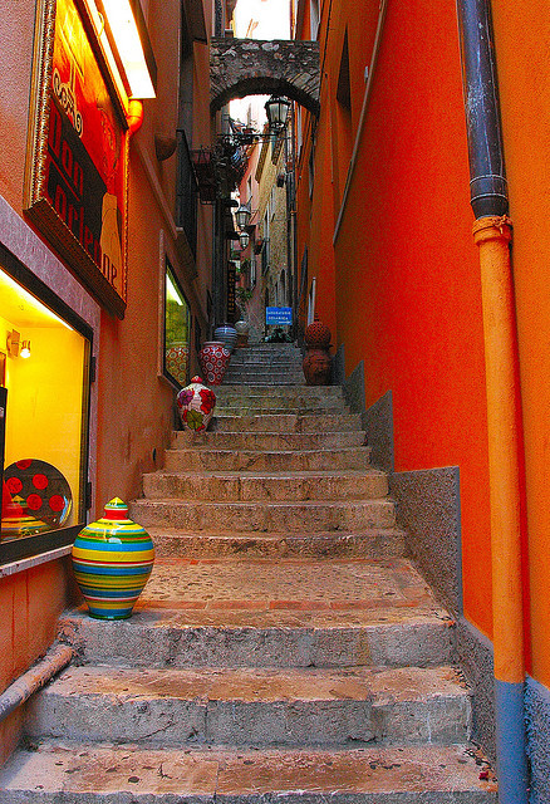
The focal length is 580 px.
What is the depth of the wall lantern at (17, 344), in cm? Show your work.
Endpoints: (13, 329), (13, 356)
Real span ≈ 11.3 cm
Span in the image = 356 - 329 = 27 px
Distance = focal length * real span / span in the image = 580 * 11.3 / 27 = 242.7 cm
